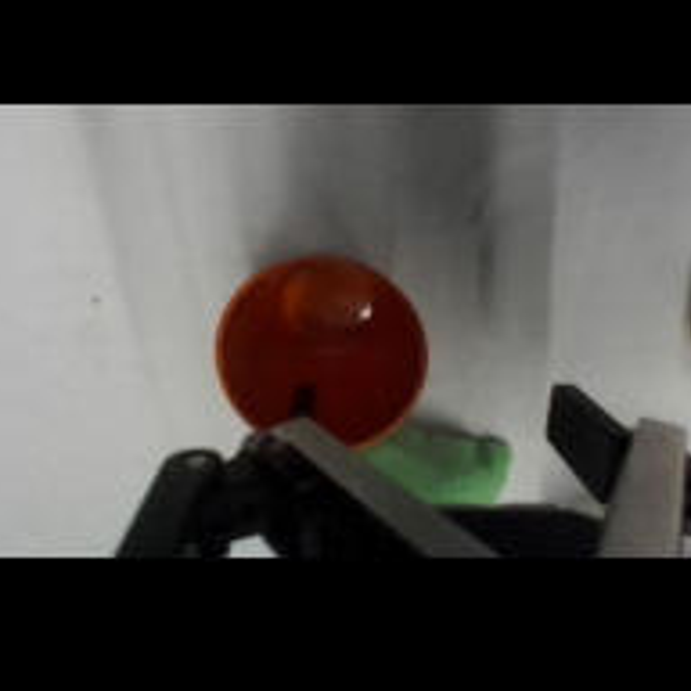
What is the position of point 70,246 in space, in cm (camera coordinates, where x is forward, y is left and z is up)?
(23.1, 14.7, 5.3)

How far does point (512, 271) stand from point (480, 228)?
29 millimetres

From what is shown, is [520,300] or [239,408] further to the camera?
[520,300]

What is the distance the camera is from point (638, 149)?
0.210m

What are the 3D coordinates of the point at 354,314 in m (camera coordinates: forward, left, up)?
(0.235, -0.005, 0.017)

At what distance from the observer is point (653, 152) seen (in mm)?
211

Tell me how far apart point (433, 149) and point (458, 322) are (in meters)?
0.090

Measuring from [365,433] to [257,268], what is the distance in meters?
0.109

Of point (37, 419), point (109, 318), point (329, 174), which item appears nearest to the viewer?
point (329, 174)

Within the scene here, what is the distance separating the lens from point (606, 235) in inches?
8.79

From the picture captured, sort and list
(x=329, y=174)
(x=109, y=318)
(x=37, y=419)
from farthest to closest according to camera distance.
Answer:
(x=37, y=419) > (x=109, y=318) > (x=329, y=174)

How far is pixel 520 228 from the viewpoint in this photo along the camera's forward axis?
0.732ft

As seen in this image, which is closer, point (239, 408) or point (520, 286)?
point (239, 408)

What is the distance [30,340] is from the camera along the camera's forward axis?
248 mm

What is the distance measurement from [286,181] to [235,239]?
0.131 ft

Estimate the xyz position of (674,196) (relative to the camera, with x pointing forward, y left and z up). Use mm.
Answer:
(217, -165, 75)

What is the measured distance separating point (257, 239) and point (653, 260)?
0.682 ft

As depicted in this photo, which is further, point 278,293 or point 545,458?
point 545,458

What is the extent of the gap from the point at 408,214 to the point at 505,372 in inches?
4.13

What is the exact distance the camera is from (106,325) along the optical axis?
0.245m

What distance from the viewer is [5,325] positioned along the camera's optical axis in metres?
0.246

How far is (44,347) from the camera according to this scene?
25.0 centimetres

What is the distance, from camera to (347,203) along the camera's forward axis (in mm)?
221
